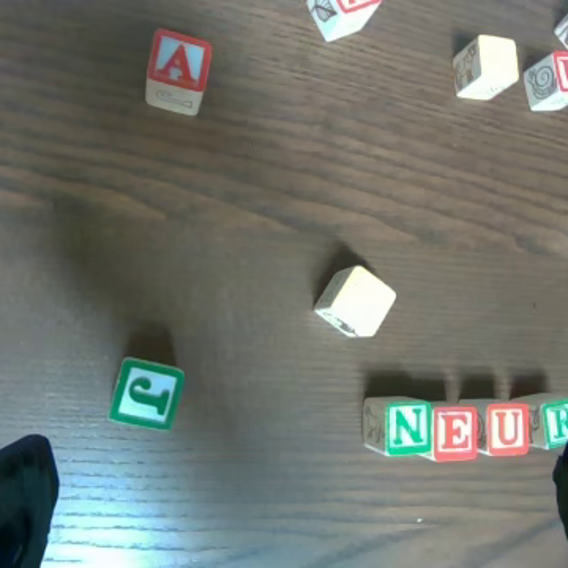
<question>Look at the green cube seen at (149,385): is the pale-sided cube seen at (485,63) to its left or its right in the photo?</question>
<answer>right</answer>
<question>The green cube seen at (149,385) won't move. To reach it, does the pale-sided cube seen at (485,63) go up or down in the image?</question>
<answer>down</answer>
